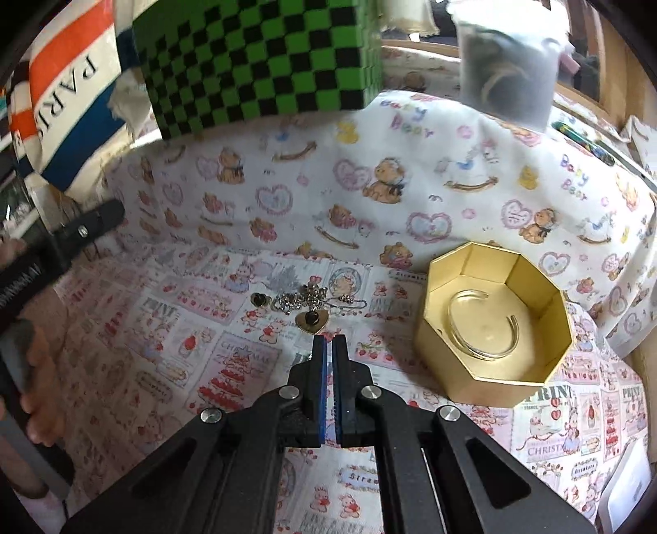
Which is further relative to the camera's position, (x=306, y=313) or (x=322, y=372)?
(x=306, y=313)

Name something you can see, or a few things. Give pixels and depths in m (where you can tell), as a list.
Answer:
- octagonal box (493, 323): 0.170 m
- checkered box (254, 57)

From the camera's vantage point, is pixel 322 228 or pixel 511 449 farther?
pixel 322 228

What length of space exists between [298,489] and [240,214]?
235 mm

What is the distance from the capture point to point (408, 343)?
6.83 inches

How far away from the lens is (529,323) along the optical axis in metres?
0.163

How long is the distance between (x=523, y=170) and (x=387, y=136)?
0.324 feet

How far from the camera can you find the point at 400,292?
20.6 centimetres

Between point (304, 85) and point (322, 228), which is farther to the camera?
point (322, 228)

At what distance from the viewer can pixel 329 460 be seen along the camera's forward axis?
121mm

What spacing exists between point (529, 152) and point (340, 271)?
0.186m

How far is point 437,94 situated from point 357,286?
20.8cm

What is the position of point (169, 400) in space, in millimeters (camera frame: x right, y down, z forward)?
(-121, 94, 147)

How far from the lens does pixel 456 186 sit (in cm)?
15.6

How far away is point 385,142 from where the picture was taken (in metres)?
0.149

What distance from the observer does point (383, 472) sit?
0.047 meters

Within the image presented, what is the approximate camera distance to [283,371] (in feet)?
0.548

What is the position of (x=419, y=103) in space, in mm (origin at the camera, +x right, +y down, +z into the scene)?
(59, -114, 129)
